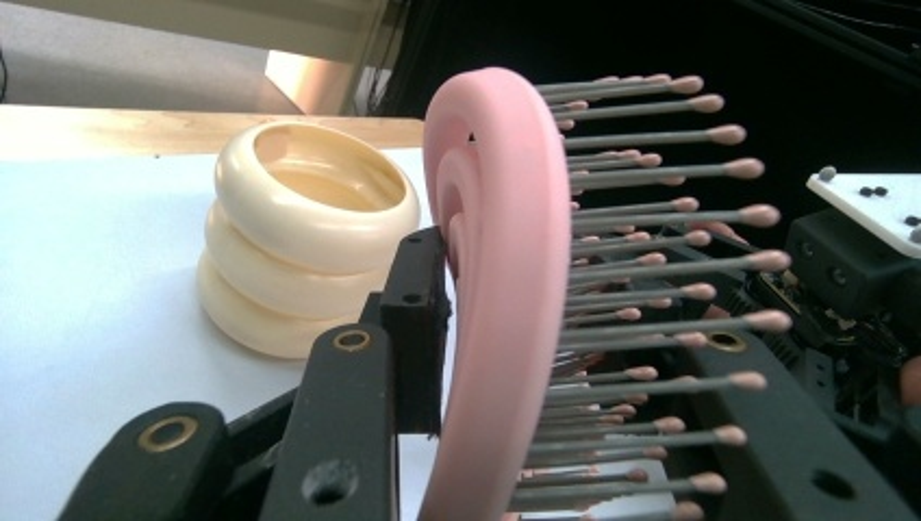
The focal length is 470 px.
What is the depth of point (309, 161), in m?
0.273
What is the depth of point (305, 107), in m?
1.951
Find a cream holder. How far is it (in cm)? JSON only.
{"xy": [316, 209], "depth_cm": 20.7}
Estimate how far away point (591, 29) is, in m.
1.125
